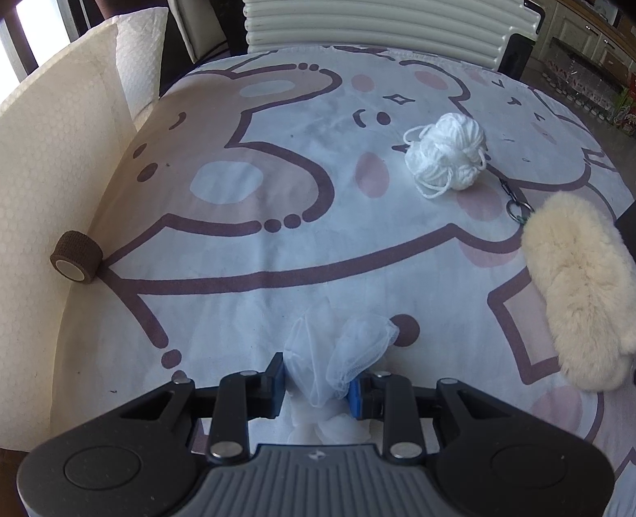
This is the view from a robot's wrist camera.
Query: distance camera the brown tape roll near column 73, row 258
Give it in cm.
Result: about 17.8 cm
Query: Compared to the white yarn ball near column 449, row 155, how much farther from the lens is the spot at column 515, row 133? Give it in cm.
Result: about 9.4 cm
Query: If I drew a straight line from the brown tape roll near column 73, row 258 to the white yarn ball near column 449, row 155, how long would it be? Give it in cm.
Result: about 29.6 cm
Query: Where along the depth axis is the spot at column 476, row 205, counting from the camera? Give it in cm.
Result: about 23.0 cm
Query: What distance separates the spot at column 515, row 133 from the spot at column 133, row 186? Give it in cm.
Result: about 43.8 cm
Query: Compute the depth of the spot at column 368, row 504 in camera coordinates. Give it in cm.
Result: about 4.1 cm
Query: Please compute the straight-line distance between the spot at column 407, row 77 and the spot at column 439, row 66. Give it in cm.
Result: about 8.7 cm
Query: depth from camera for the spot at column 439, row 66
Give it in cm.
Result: about 37.4 cm
